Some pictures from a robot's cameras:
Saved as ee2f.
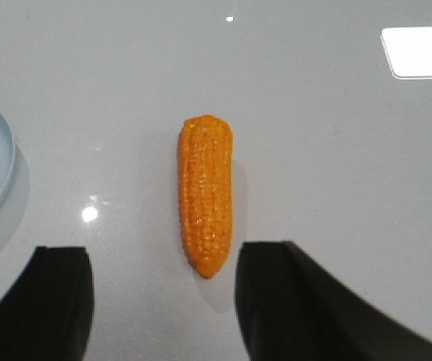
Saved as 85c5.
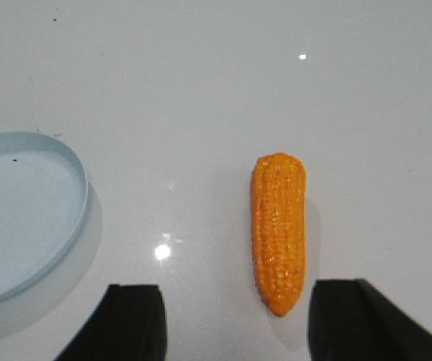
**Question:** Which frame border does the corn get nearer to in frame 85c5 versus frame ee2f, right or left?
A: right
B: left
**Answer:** A: right

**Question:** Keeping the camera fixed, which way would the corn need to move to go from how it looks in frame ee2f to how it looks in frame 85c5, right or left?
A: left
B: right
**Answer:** B: right

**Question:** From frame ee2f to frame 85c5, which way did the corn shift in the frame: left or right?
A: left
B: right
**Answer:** B: right

